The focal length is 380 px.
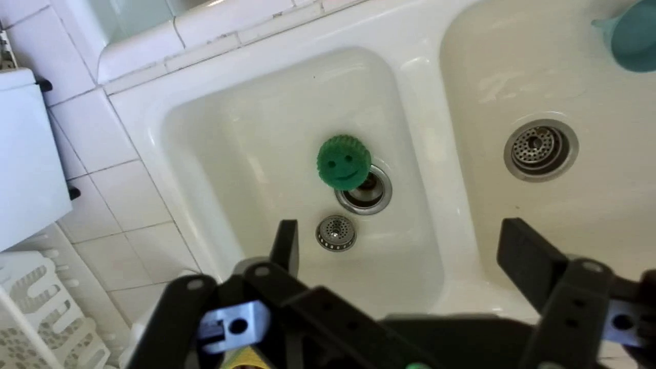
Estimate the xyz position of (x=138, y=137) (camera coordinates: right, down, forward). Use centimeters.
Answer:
(-28.0, -7.2, 54.9)

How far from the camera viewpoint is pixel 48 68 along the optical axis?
0.533 metres

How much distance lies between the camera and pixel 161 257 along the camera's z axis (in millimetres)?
640

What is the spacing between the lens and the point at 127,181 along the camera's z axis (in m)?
0.590

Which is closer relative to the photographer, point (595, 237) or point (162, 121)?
point (162, 121)

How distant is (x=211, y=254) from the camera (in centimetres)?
61.8

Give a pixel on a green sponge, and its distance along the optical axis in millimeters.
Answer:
(343,163), 678 millimeters

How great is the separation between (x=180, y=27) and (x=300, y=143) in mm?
298

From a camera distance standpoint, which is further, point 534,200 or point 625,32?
point 534,200

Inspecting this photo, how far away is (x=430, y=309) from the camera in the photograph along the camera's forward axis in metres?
0.587

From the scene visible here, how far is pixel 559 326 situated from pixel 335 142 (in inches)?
23.79

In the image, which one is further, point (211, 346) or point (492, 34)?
point (492, 34)

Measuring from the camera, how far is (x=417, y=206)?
2.318 ft

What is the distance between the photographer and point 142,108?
0.527 metres

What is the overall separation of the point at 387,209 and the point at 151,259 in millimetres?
432

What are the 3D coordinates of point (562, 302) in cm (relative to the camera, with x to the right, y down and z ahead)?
(5.8, 2.8, 9.3)

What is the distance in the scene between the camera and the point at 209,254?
0.617m

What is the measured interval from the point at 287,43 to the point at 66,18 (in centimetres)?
30.4
